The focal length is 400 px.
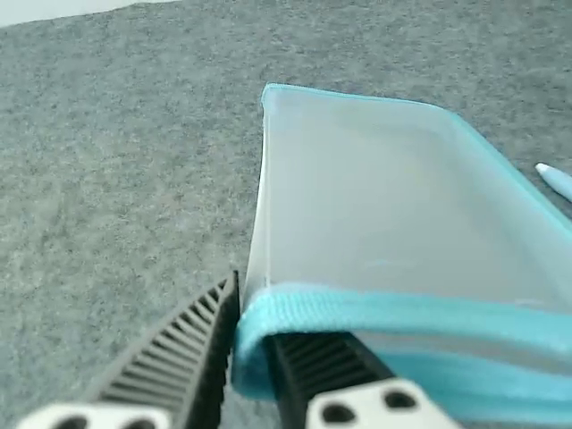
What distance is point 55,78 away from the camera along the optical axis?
0.309 meters

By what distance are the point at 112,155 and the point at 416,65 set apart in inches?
8.51

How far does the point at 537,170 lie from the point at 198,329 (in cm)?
22.2

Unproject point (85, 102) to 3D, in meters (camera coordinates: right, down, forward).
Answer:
(-0.144, -0.082, 0.293)

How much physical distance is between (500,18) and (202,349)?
0.326 metres

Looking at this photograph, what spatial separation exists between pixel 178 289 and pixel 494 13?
0.299 m

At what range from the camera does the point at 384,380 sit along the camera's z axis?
80mm

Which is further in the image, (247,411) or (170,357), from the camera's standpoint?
(247,411)

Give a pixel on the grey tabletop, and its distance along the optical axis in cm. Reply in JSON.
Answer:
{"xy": [115, 179], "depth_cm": 25.6}

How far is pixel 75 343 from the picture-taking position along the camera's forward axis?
20.7 centimetres

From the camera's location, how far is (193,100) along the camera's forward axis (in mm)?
284

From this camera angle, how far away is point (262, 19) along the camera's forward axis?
0.324 metres

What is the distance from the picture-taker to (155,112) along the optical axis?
28.2cm

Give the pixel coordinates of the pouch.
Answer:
(375, 206)

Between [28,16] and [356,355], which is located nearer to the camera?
[356,355]

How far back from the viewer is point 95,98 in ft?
0.964

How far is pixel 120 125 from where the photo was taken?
278mm

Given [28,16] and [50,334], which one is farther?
[28,16]

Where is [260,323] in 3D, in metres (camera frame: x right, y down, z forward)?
(-0.006, 0.027, 0.103)
